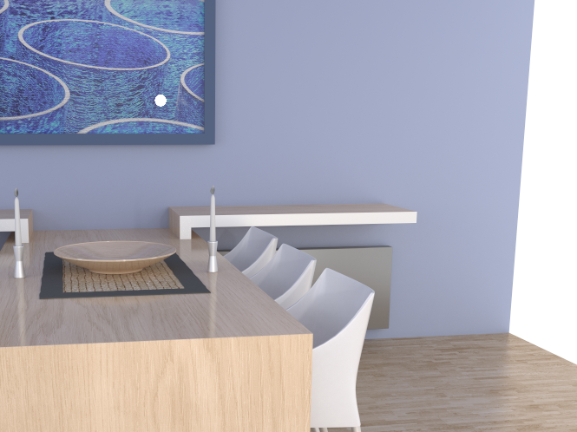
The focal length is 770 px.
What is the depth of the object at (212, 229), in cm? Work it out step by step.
Opposite edges: (213, 186), (213, 272)
Physical span ≈ 34.4 cm
Span in the image = 272 - 186 = 86 px
Distance from the camera = focal length · physical span / span in the image = 770 · 34.4 / 86 = 308.0 cm
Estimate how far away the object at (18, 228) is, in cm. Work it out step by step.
Opposite edges: (17, 188), (18, 278)
Physical span ≈ 34.4 cm
Span in the image = √((18 - 17)² + (278 - 188)²) = 90 px
Distance from the camera = focal length · physical span / span in the image = 770 · 34.4 / 90 = 294.3 cm
